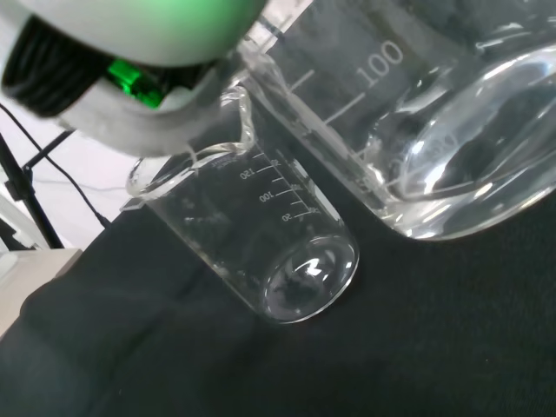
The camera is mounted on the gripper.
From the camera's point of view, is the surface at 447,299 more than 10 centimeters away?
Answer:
yep
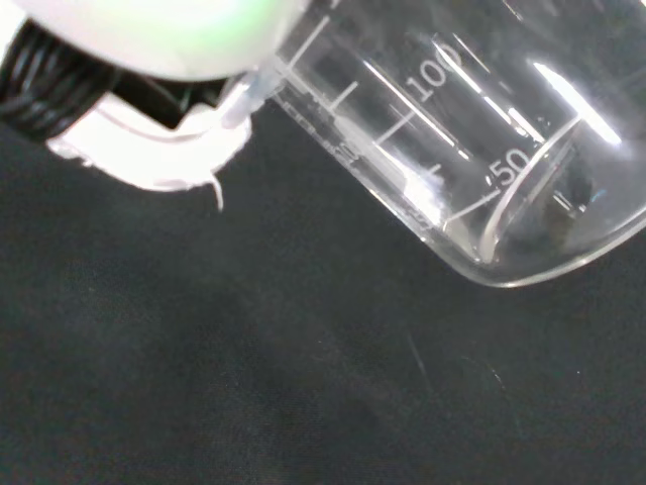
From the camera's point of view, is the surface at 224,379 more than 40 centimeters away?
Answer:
nope
